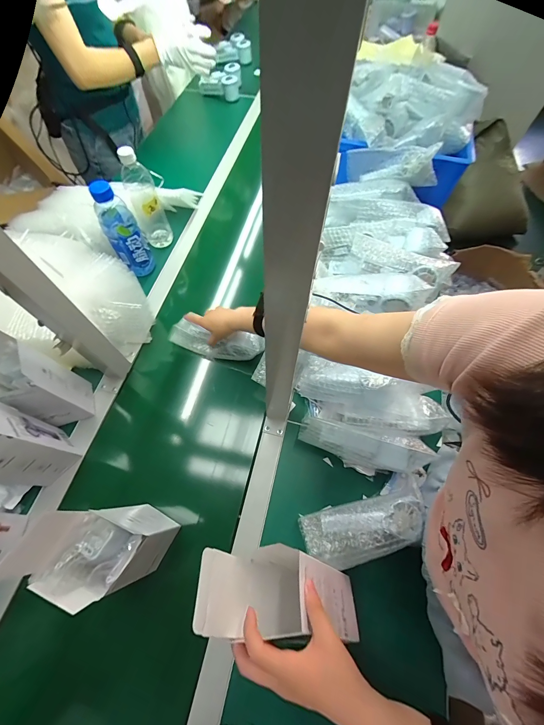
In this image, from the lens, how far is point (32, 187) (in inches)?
48.41

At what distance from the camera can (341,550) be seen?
418mm

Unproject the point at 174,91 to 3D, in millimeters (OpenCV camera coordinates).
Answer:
(-389, -1080, 1164)

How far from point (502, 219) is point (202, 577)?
2.477 meters

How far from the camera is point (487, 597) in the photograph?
0.200 metres

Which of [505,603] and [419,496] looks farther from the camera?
[419,496]

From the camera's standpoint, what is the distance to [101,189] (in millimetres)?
551

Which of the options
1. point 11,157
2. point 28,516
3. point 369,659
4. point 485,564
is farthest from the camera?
point 11,157

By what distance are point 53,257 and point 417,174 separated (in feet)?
2.565

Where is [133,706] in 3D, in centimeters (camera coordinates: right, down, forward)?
(-26.3, 65.1, 55.2)

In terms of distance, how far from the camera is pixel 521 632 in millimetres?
167

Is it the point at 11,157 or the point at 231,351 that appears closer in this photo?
the point at 231,351

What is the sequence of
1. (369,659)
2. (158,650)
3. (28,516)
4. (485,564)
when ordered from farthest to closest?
(158,650) > (28,516) > (369,659) > (485,564)

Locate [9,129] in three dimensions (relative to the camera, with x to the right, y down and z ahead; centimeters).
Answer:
(-115.0, -102.0, 127.6)

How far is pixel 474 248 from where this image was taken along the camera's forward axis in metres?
1.188

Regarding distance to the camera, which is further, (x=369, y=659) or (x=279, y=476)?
(x=279, y=476)

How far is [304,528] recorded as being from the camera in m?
0.444

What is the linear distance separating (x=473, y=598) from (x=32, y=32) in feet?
4.174

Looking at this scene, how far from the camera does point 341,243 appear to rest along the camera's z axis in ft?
2.174

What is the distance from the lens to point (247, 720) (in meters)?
0.393

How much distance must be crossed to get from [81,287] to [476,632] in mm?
688

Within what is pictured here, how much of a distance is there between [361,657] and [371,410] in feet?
1.114

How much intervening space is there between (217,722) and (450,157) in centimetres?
112.4
